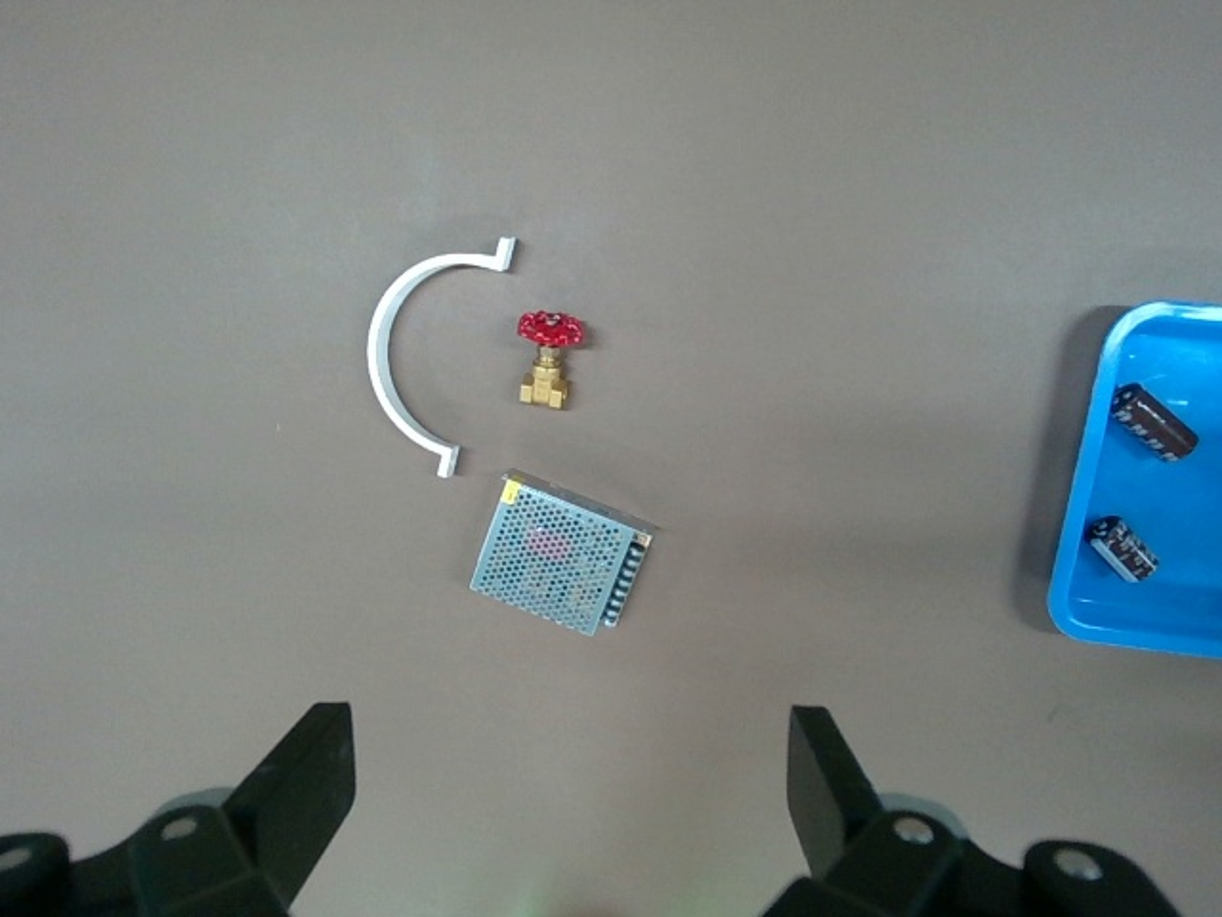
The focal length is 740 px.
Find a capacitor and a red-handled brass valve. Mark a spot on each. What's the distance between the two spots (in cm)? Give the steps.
Capacitor: pixel (1148, 419), depth: about 54.6 cm
Red-handled brass valve: pixel (554, 329), depth: about 56.2 cm
Difference in the image plane: about 44.8 cm
Depth difference = 56.2 - 54.6 = 1.6 cm
Distance = sqrt(difference in the image plane^2 + depth difference^2) = sqrt(44.8^2 + 1.6^2) = 44.8 cm
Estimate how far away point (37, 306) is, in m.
0.63
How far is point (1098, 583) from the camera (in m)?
0.60
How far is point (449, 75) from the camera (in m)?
0.57
